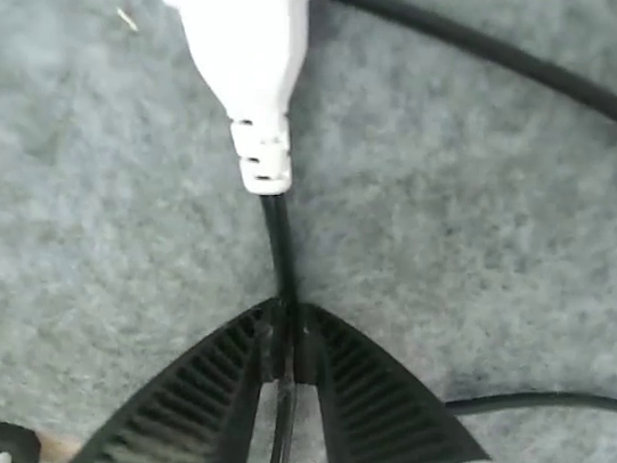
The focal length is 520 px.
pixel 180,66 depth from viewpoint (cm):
11.2
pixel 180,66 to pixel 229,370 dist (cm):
6.5
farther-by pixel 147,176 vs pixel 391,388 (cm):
2.4
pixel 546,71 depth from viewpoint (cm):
10.8
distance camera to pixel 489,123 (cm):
11.4
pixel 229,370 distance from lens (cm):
10.3
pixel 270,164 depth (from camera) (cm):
11.2
